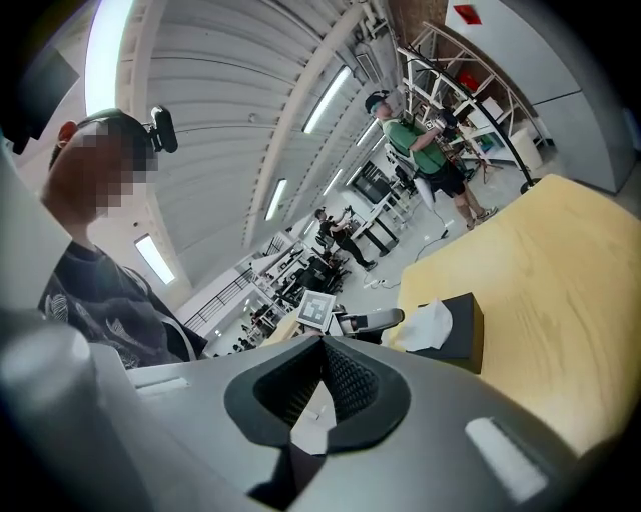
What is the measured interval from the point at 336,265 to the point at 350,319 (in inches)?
164.60

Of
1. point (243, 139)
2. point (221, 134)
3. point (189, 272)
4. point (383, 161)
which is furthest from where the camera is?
point (383, 161)

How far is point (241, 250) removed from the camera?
404.5 cm

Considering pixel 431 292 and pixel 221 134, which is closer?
pixel 431 292

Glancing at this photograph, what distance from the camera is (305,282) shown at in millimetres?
3865

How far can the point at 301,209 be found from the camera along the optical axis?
437.1cm

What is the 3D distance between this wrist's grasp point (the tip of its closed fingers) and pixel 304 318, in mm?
170

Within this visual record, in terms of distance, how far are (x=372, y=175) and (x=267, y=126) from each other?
11.445 feet

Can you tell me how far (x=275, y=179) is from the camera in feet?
9.958

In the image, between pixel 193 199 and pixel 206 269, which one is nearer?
pixel 193 199

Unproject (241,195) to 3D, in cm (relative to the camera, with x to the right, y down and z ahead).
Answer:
(-152.0, -122.9, 259.9)

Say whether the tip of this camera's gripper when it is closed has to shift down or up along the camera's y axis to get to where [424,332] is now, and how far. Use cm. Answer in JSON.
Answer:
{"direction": "down", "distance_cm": 7.2}

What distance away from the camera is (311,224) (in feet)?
14.786

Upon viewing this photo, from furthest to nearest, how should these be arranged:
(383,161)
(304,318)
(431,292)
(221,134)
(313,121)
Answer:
(383,161) → (313,121) → (221,134) → (431,292) → (304,318)

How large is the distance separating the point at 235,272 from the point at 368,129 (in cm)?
617.0

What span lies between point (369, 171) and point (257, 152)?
348.6 centimetres

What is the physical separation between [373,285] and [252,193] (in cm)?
294.1

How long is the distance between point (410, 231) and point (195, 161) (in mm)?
3647

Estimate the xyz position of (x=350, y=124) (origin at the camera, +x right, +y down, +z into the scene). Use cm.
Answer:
(79.6, -369.9, 330.7)

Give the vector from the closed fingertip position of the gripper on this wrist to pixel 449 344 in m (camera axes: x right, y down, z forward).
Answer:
(0.195, 0.073, 0.059)

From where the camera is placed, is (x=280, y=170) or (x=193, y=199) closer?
(x=193, y=199)

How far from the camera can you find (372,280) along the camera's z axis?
264.6cm

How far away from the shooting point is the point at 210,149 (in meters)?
1.380

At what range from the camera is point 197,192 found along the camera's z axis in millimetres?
1702

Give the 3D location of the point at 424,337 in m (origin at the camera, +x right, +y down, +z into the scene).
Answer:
(0.172, 0.131, 0.208)

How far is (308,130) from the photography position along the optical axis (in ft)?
6.618

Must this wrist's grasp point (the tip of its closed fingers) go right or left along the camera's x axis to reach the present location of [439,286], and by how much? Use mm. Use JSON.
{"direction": "right", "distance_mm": 329}
